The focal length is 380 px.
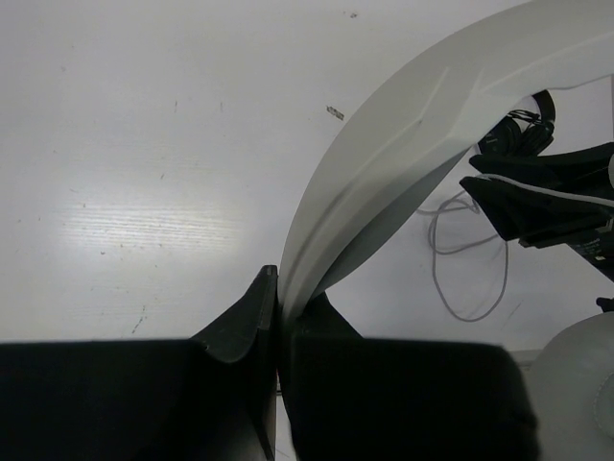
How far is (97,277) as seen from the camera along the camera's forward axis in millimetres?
505

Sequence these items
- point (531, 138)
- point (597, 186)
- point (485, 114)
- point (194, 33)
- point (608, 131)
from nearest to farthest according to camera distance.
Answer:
1. point (485, 114)
2. point (597, 186)
3. point (194, 33)
4. point (531, 138)
5. point (608, 131)

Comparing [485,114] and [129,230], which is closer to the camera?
[485,114]

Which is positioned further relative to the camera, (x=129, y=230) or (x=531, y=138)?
(x=531, y=138)

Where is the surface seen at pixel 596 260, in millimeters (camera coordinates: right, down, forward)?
(281, 26, 362)

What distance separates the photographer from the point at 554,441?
0.14 metres

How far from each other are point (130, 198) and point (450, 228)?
0.49 meters

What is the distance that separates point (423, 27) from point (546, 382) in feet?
2.10

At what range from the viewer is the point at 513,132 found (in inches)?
23.28

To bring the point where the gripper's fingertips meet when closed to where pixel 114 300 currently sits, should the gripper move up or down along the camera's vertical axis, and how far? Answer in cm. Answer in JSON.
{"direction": "down", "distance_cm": 7.3}

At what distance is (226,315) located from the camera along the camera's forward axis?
97mm

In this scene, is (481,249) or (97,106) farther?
(481,249)

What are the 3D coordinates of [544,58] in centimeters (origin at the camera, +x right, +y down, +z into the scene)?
(4.4, -3.2, 6.8)

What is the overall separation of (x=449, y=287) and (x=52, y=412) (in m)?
0.64

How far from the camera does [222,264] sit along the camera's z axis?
54.2 cm

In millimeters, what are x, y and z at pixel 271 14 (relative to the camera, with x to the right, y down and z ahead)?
(-55, -337, 576)

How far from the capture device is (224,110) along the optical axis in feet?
1.82

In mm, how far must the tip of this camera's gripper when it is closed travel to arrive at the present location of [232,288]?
411

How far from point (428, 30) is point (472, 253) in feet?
1.26

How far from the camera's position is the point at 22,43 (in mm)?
498

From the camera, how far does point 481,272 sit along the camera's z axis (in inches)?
24.91

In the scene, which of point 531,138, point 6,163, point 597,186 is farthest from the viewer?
point 531,138

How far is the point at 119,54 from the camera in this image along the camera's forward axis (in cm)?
52.4

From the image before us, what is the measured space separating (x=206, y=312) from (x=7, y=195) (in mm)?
300

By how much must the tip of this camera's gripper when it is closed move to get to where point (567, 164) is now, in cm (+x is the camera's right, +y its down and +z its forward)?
(24.5, -8.0, 19.2)

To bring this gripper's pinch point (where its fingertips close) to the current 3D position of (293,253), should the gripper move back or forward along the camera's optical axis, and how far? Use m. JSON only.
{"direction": "back", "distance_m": 0.050}

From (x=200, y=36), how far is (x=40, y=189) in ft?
1.02
